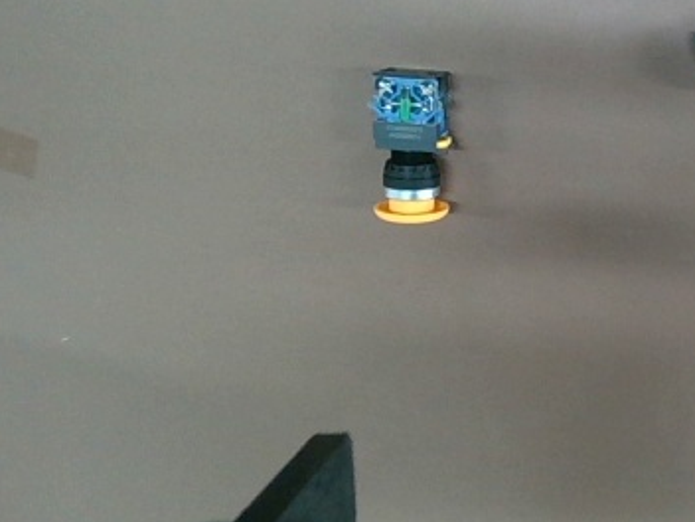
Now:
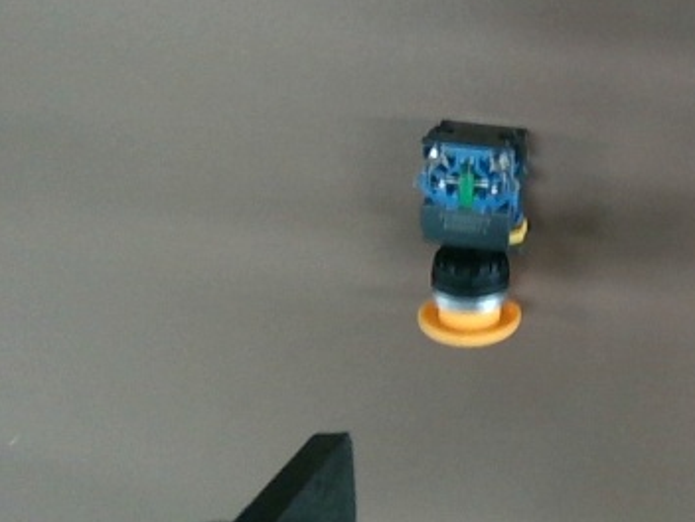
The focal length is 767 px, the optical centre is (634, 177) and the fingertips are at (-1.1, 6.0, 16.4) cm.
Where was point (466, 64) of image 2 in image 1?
[404, 27]
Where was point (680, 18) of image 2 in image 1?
out of view
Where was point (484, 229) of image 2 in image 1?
[418, 136]
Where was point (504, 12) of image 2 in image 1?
out of view
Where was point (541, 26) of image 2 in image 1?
out of view
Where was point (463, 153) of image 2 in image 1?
[402, 83]
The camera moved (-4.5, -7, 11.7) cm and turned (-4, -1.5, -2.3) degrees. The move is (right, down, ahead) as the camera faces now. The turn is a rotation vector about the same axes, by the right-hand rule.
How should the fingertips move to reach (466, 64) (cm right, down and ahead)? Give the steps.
Same point in image 1: (404, 27)
Lens distortion: small
With the camera's turn undone = (404, 27) rotated by (4, 1.5, 2.3) degrees = (429, -37)
Parallax in y = -37 - 64 = -101 px
Pixels from centre = -37 - 177 = -214 px
Depth = (focal length * move down - pixels from centre * move ahead) / parallax = (767 * (-7) - (-214) * 11.7) / (-101) = (-5369 - (-2503.8)) / (-101) = -2865.2 / (-101) = 28.4 cm
Right of the camera = (x - centre x) * depth / focal length = (466 - 634) * 28.4 / 767 = -6.2 cm
Down from the camera = (y - centre y) * depth / focal length = (64 - 177) * 28.4 / 767 = -4.2 cm
Offset = (right, down, depth) - fingertips = (-6.2, -4.2, 28.4) - (-1.1, 6.0, 16.4) = (-5.1, -10.2, 12.0) cm
Between the fingers? no
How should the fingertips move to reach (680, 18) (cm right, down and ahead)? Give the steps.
Same point in image 1: out of view, so can't triangulate
Estimated depth ≈ 27.4 cm
Right of the camera = (x - centre x) * depth / focal length = (680 - 634) * 27.4 / 767 = 1.6 cm
Down from the camera = (y - centre y) * depth / focal length = (18 - 177) * 27.4 / 767 = -5.7 cm
Offset = (right, down, depth) - fingertips = (1.6, -5.7, 27.4) - (-1.1, 6.0, 16.4) = (2.7, -11.7, 11.0) cm
Between the fingers? no
